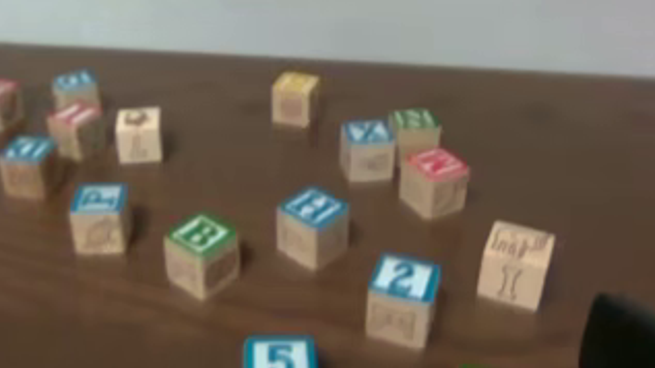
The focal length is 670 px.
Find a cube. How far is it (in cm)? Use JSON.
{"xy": [403, 286], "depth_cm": 31.7}
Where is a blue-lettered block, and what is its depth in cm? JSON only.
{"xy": [315, 213], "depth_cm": 36.9}
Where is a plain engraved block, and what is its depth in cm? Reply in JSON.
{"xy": [517, 251], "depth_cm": 33.6}
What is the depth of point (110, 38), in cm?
67.4
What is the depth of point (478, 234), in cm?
39.6
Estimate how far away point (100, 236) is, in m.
0.39
